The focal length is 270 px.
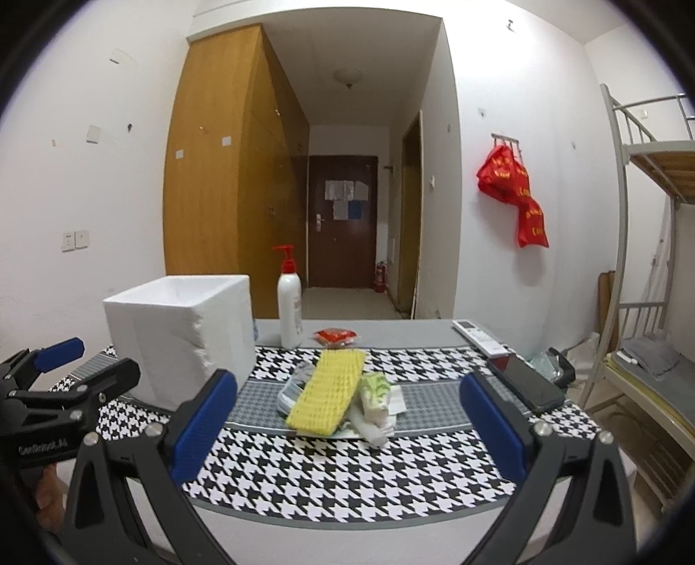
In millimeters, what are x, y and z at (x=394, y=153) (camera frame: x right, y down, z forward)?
(616, -1885, 3132)

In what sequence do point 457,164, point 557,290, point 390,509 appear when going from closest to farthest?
1. point 390,509
2. point 457,164
3. point 557,290

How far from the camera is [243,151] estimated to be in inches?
53.52

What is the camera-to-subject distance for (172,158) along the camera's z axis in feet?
4.264

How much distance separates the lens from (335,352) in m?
0.333

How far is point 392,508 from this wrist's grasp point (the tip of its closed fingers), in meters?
0.174

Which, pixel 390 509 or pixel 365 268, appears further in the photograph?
pixel 365 268

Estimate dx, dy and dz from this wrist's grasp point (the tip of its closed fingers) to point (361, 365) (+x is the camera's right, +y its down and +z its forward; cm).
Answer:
(1.5, 4.5, 17.3)

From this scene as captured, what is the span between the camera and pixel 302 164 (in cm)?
325.4

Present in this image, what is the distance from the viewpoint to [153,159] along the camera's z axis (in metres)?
1.180

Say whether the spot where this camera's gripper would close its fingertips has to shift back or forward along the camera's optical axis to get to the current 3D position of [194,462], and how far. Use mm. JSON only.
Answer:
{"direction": "back", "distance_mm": 64}

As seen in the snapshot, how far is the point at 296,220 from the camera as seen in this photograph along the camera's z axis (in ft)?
10.338

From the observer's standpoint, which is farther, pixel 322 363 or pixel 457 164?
pixel 457 164

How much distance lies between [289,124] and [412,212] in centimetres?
165.6

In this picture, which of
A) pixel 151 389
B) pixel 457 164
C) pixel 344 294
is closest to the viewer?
pixel 151 389

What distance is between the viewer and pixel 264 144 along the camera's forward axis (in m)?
1.700

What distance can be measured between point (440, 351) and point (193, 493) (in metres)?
0.480

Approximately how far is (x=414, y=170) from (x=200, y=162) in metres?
2.170

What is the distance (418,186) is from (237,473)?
294.8 cm

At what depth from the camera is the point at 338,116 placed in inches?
124.33

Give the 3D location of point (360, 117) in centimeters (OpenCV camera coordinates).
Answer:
(17.4, -253.4, 318.9)

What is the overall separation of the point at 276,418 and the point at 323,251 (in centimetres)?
377.6

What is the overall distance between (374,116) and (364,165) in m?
0.801

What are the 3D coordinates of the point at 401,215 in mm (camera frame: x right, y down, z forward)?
(594, -894, 2854)

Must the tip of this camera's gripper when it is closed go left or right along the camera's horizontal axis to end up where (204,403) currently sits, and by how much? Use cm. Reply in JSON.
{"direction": "left", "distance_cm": 5.4}

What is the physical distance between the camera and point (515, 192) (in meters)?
1.146

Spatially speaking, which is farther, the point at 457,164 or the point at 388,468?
the point at 457,164
